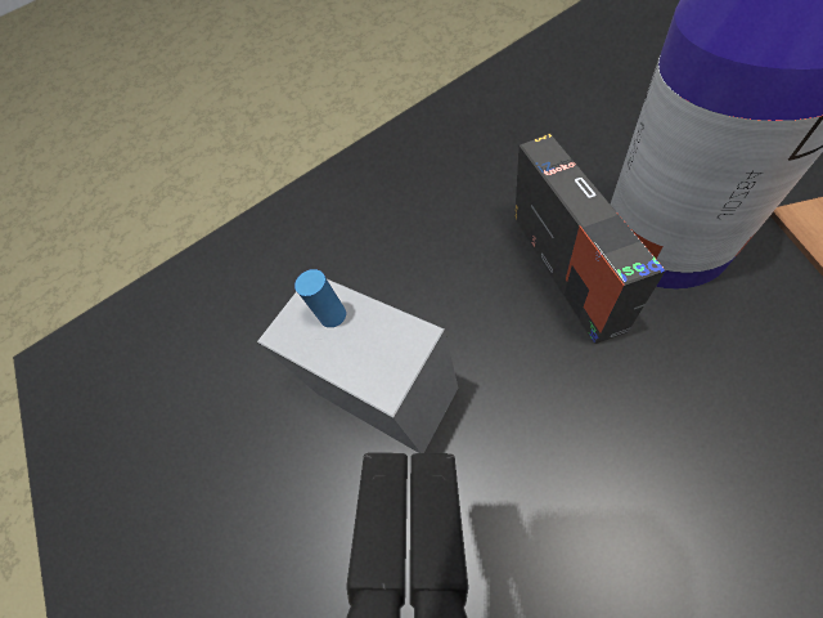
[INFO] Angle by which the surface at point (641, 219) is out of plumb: 0°
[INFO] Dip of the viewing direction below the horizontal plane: 58°
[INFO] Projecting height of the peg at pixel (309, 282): 2.4cm
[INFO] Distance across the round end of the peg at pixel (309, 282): 1.1cm
